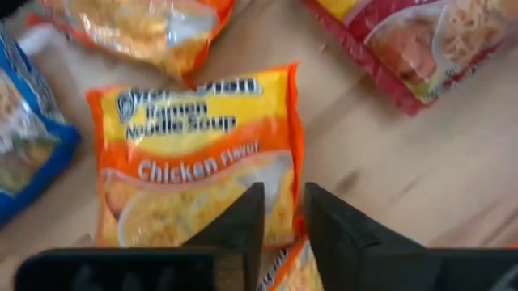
Cropping slivers off the image's lower edge, which object is lost sooner, the red Maruchan packet located at (x=419, y=43) or the orange chicken-flavor Maruchan packet located at (x=205, y=141)?
1. the red Maruchan packet 2. the orange chicken-flavor Maruchan packet
=> 2
Which side of the red Maruchan packet located at (x=419, y=43) is the inner side, facing the orange chicken-flavor Maruchan packet located at (x=205, y=141), in the image, right or left?
1. right 2. left
=> 2
Which side of the red Maruchan packet located at (x=419, y=43) would I tap, left or right as seen in the image, to move it closer to the orange chicken-flavor Maruchan packet located at (x=205, y=141)?
1. right 2. left
=> 1
In pixel coordinates where y counts downward from the top row, which of the orange chicken-flavor Maruchan packet located at (x=205, y=141) or the red Maruchan packet located at (x=419, y=43) has the larger y value?
1. the red Maruchan packet 2. the orange chicken-flavor Maruchan packet
=> 2
